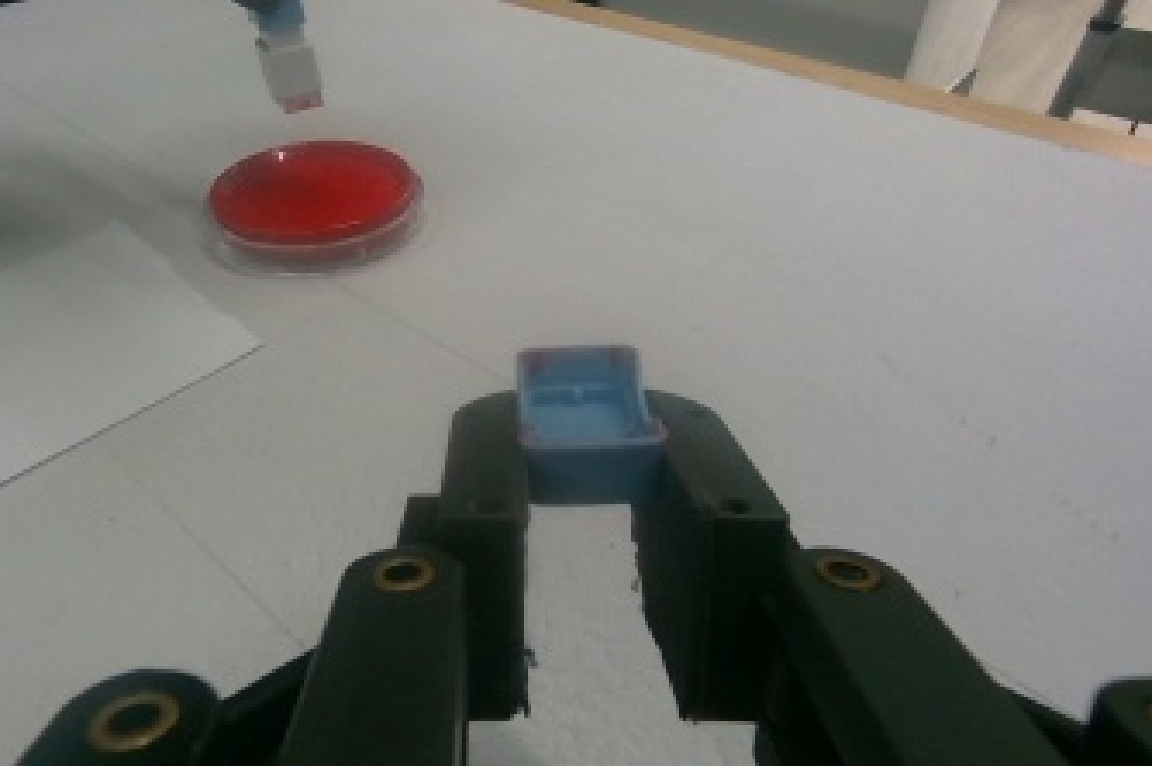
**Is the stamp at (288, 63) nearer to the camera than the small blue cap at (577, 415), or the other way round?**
small blue cap

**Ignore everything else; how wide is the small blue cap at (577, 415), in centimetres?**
1.8

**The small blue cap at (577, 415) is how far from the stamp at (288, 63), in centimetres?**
20.2

